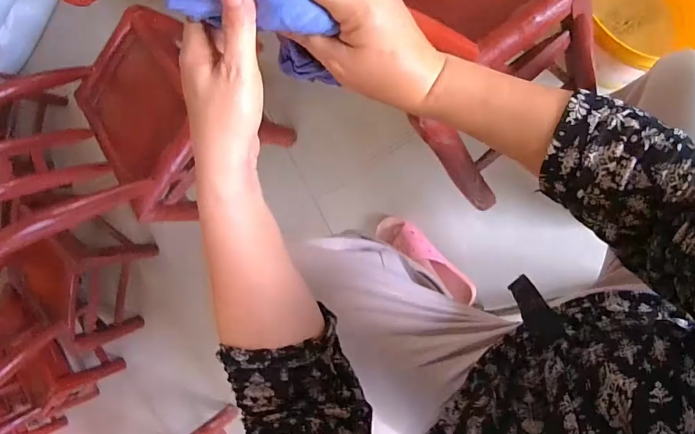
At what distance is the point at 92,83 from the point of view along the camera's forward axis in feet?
2.603

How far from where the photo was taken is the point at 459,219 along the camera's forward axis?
85.6cm

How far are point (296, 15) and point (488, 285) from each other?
734mm

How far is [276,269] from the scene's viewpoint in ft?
1.000

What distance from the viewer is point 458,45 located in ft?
1.260

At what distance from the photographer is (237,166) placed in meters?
0.271

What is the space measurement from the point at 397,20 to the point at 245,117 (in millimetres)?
116

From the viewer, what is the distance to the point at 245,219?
28.5 cm

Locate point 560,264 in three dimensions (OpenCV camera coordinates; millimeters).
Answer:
(415, 100, 773)

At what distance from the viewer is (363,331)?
1.377 ft

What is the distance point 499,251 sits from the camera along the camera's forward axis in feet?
2.720

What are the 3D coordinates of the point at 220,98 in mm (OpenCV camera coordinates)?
(-80, -71, 251)

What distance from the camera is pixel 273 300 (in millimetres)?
302

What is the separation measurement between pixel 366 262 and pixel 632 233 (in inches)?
12.27

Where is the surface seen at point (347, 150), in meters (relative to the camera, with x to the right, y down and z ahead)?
(-0.002, -0.143, 0.923)
